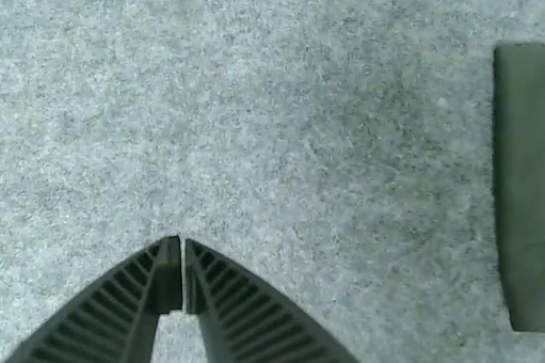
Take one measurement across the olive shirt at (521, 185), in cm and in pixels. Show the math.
Real size ≈ 16.5 cm
Edge pixels: (521, 43), (521, 331)
Size in pixels = 331 − 43 = 288 px
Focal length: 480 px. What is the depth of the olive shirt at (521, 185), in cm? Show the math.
Depth = focal length × real size / size in pixels = 480 × 16.5 / 288 = 27.5 cm
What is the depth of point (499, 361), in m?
0.270
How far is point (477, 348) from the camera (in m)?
0.272
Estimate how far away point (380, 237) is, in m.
0.281
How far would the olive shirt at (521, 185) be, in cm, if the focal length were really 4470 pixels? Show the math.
Depth = focal length × real size / size in pixels = 4470 × 16.5 / 288 = 256.1 cm
